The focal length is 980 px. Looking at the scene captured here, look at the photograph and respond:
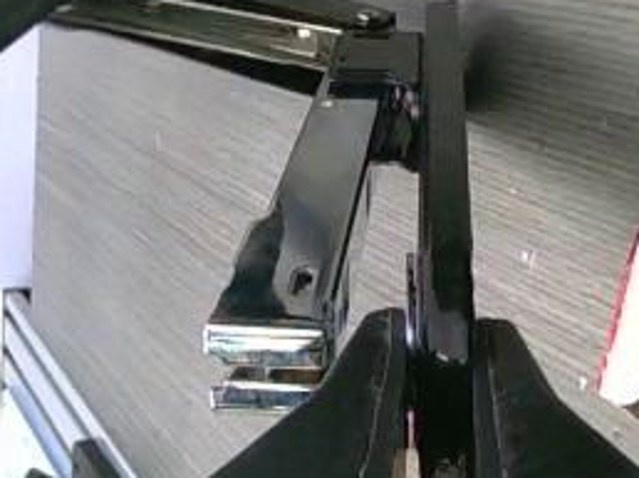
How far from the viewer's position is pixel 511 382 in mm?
110

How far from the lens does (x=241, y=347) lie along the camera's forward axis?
153 millimetres

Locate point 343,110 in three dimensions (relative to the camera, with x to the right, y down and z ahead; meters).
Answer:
(0.005, -0.026, 0.201)

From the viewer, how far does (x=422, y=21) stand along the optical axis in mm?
272

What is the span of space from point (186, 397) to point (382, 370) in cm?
33.7

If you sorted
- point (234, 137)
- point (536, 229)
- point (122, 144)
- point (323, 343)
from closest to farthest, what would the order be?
1. point (323, 343)
2. point (536, 229)
3. point (234, 137)
4. point (122, 144)

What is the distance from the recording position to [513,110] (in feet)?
0.783

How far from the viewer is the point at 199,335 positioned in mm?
426

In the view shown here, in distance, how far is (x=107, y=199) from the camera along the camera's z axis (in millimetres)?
529

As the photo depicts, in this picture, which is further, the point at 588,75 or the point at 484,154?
the point at 484,154

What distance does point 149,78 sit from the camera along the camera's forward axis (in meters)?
0.467

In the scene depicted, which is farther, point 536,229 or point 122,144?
point 122,144

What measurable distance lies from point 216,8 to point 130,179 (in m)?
0.244

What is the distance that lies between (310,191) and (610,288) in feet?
0.256

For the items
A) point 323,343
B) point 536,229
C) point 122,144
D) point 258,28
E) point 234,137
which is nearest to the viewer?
point 323,343

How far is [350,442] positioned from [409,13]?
20.2 cm

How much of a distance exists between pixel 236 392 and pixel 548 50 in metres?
0.119

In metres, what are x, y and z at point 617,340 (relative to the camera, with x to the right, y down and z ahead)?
(0.062, 0.021, 0.198)

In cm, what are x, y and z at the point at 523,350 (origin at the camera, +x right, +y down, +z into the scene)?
(2.6, 1.4, 12.4)

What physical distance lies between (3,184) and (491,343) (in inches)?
24.83

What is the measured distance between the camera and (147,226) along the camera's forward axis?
1.564ft

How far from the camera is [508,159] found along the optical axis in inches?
9.51
